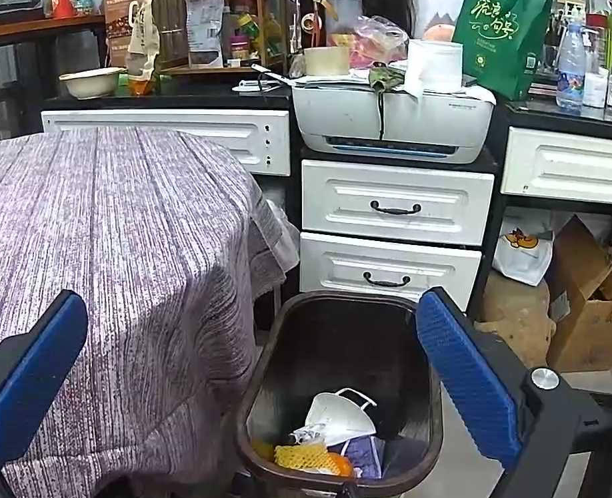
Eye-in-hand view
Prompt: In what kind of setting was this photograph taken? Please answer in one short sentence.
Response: The photograph was taken in a cluttered indoor room with a covered table and a counter with drawers.

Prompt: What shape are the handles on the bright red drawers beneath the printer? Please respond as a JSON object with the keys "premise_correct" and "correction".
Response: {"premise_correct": false, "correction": "The drawers beneath the printer are white, not bright red; their dark handles are curved."}

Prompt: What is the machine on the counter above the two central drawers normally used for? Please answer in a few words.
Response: Printing documents

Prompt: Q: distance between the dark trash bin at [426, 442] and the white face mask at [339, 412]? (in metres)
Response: Roughly 0.274 metres in a straight line.

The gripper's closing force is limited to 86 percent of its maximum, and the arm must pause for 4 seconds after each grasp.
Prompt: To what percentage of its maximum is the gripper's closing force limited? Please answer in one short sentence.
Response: The closing force is limited to 86 percent of its maximum.

